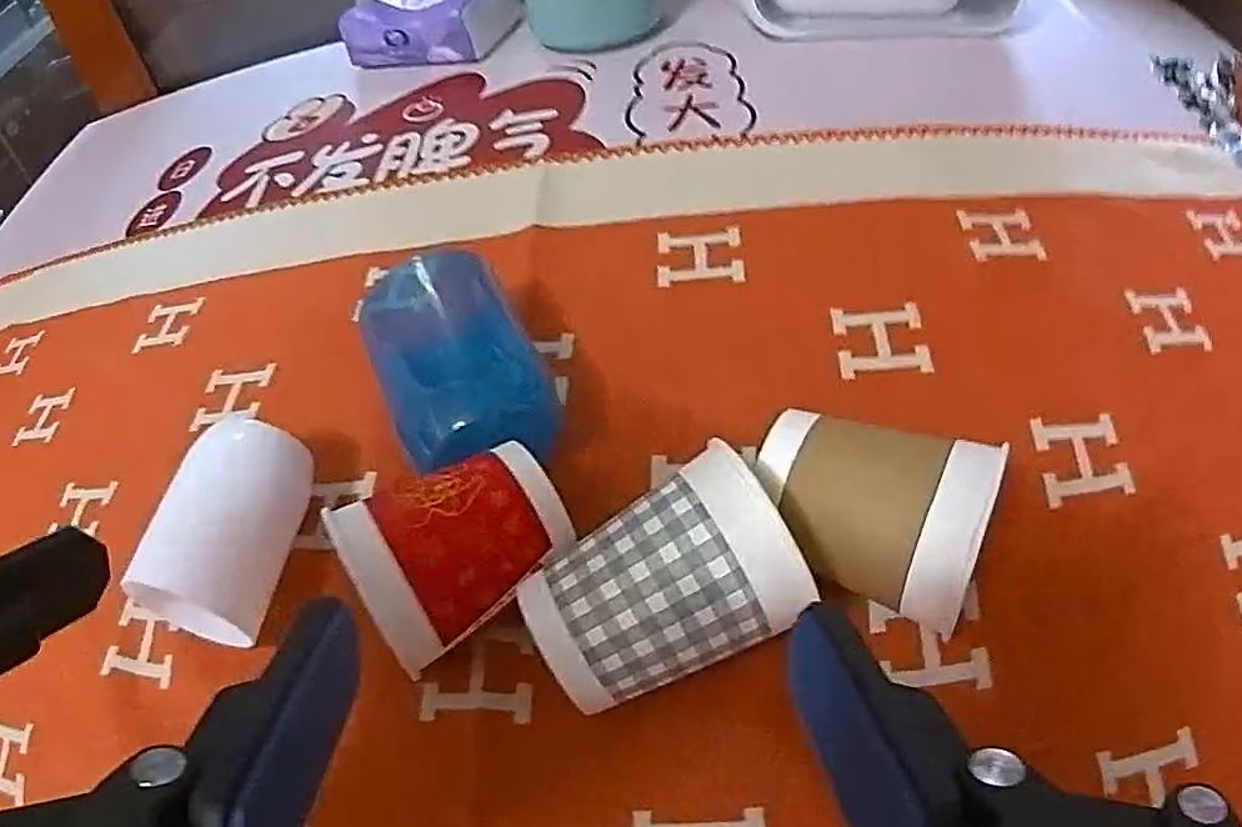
Seen from the camera, of the red paper cup seen at x=457, y=555 and the blue plastic cup seen at x=457, y=367 the further one is the blue plastic cup.
To grasp the grey checked cup seen at x=670, y=592, the gripper must open about 6.1 centimeters.
Checking the purple tissue box against the orange tablecloth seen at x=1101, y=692, the one with less depth is the orange tablecloth.
Measured from the camera, the farther of the brown cup seen at x=889, y=517 and the white cup seen at x=220, y=536 is the white cup.
